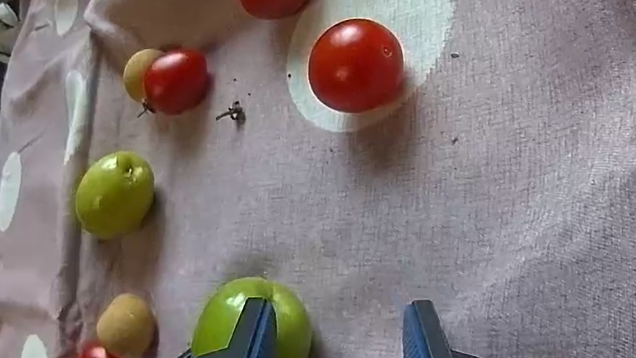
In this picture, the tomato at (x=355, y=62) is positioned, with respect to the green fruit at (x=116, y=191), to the right.
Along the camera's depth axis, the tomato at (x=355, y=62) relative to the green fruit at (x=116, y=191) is closer.
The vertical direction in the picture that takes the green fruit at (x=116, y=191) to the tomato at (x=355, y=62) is up.
